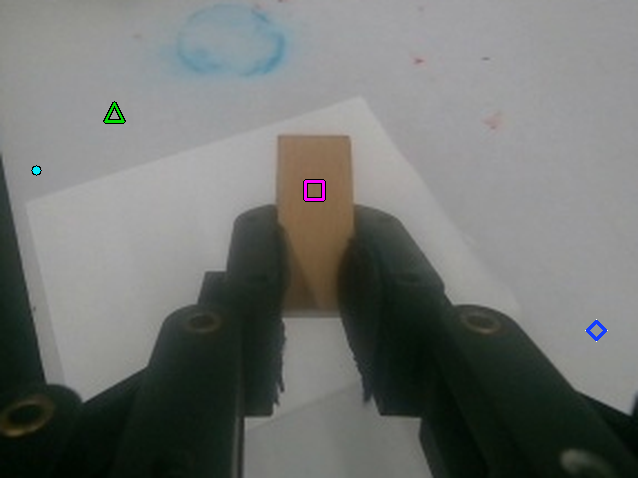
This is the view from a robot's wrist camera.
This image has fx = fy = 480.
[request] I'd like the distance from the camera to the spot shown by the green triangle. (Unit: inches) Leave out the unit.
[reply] 7.5
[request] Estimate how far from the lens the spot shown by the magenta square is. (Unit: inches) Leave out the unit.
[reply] 3.9
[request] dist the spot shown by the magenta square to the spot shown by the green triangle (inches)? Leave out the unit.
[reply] 5.2
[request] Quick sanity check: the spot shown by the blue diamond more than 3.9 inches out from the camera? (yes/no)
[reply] yes
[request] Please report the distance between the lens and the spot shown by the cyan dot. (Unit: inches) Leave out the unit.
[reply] 7.0
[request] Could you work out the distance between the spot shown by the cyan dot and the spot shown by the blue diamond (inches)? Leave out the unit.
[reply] 8.4
